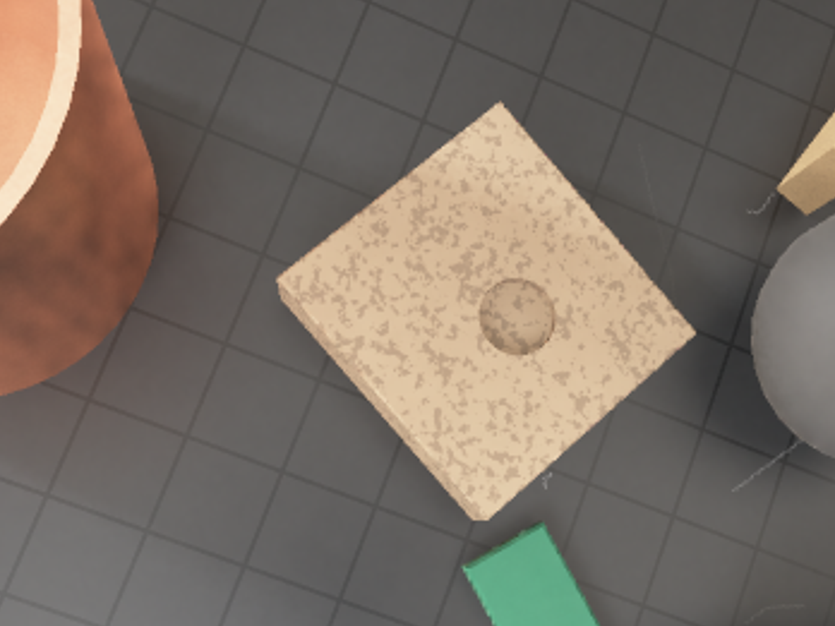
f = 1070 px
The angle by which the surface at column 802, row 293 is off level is 65 deg.
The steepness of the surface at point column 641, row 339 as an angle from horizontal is 0 deg.
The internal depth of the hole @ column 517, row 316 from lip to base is 0.4 cm.
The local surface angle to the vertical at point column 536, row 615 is 90 deg.
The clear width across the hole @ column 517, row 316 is 1.6 cm.
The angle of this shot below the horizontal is 78 deg.
